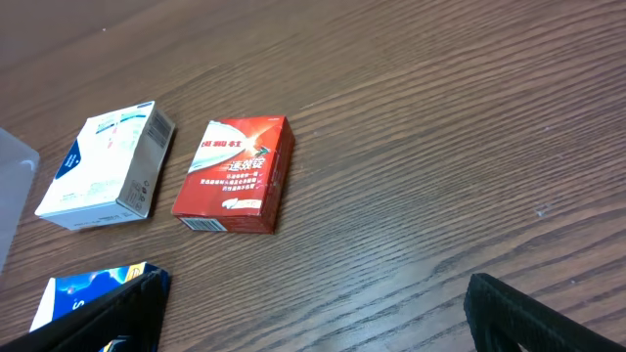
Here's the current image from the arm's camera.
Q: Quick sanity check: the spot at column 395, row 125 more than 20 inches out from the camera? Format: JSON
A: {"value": false}
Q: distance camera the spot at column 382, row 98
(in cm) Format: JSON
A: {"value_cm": 26.6}
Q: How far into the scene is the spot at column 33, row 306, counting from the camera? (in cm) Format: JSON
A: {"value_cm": 25.0}
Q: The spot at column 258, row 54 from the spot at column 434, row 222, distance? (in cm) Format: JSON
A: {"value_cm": 26.6}
